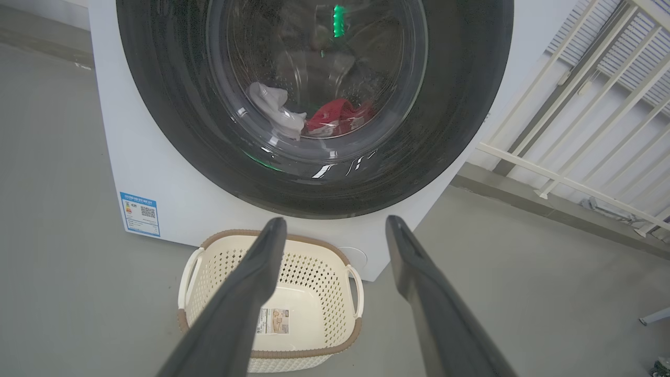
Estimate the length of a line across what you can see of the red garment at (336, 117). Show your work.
Real size: about 12.7 cm
Edge pixels: (306, 125), (371, 109)
Size in the image = sqrt((371 - 306)^2 + (125 - 109)^2) = 67 px
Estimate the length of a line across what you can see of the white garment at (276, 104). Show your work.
Real size: about 11.9 cm
Edge pixels: (256, 82), (300, 132)
Size in the image = sqrt((300 - 256)^2 + (132 - 82)^2) = 67 px
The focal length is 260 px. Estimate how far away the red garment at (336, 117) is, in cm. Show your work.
Distance from the camera = focal length * real size / size in the image = 260 * 12.7 / 67 = 49.3 cm
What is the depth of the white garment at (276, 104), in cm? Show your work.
Distance from the camera = focal length * real size / size in the image = 260 * 11.9 / 67 = 46.2 cm
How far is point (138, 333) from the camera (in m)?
0.431
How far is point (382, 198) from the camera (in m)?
0.427
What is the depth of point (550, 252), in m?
1.206
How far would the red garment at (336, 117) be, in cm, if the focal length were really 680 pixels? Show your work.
Distance from the camera = focal length * real size / size in the image = 680 * 12.7 / 67 = 128.9 cm
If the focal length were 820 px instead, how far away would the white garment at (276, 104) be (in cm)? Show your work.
Distance from the camera = focal length * real size / size in the image = 820 * 11.9 / 67 = 145.6 cm
